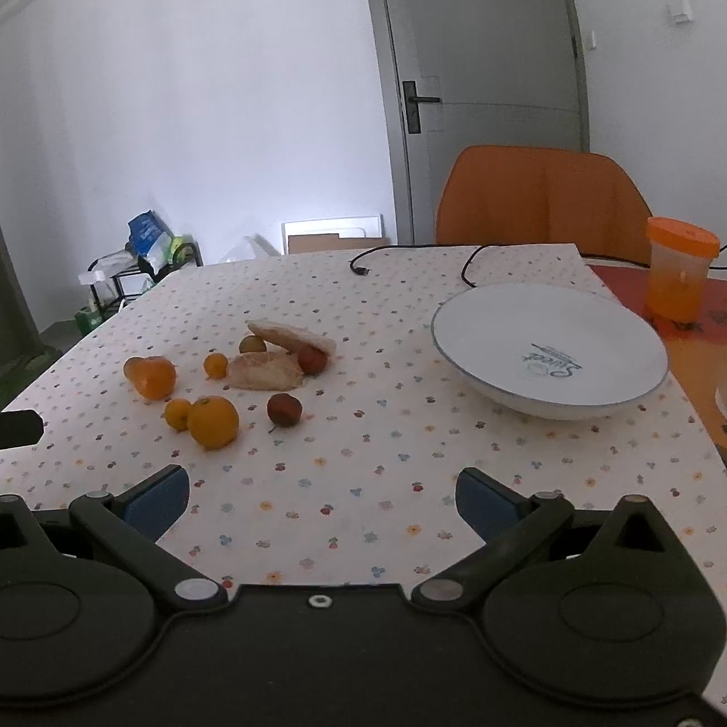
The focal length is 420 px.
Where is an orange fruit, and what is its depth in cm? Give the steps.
Location: (213, 423)
Edges: (213, 396), (213, 449)
Size in pixels = 449 - 396 = 53 px
Real size ≈ 3.9 cm
Distance from the camera = focal length × real size / size in pixels = 420 × 3.9 / 53 = 30.9 cm
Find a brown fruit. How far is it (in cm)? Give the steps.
Location: (284, 410)
Edges: (267, 406), (301, 414)
Size in pixels = √((301 - 267)² + (414 - 406)²) = 35 px
Real size ≈ 2.5 cm
Distance from the camera = focal length × real size / size in pixels = 420 × 2.5 / 35 = 30.0 cm
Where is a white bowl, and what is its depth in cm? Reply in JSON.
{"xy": [548, 352], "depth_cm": 33.7}
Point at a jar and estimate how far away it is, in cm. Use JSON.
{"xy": [676, 301], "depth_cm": 35.3}
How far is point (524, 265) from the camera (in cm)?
52.5
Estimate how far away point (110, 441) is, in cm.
32.5
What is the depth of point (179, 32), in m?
1.40
